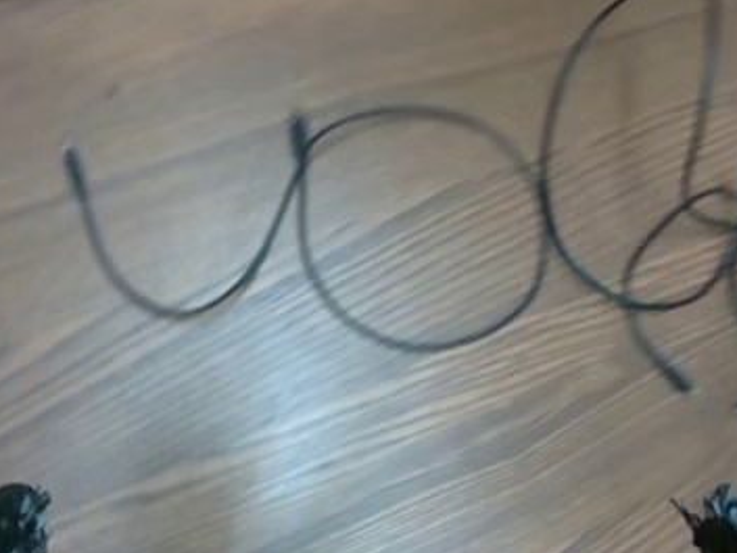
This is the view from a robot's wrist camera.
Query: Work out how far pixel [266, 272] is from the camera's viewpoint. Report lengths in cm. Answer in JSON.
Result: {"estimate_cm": 50.6}
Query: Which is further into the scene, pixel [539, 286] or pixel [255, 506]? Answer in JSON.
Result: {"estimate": "pixel [539, 286]"}
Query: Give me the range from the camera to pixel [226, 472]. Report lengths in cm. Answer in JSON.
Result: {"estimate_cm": 46.4}
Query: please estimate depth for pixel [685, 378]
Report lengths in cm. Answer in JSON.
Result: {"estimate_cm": 54.4}
